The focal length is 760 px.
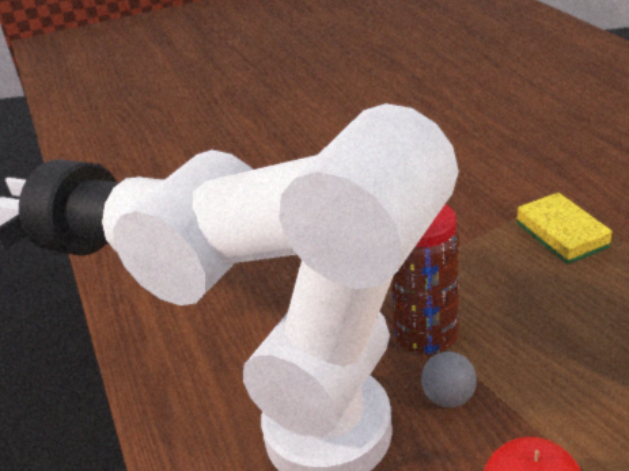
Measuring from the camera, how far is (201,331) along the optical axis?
0.837m

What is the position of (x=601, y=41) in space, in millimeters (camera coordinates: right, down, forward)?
(526, -356, 1356)

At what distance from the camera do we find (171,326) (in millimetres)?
849

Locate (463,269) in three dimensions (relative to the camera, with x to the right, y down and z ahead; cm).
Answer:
(17.3, 4.0, 87.3)

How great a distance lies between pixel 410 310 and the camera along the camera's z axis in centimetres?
73.5

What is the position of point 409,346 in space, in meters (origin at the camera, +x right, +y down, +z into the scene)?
(0.096, 0.113, 0.767)

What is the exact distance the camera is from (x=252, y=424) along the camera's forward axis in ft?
2.380

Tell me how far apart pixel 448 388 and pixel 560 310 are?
0.637 feet

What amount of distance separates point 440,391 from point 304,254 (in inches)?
9.89

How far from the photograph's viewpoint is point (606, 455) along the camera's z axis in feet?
2.137

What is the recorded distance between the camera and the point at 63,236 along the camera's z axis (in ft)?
2.201

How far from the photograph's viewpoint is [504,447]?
0.594m

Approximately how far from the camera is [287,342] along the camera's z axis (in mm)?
602

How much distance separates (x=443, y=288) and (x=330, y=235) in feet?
0.862

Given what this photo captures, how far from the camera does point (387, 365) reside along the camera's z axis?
0.766m
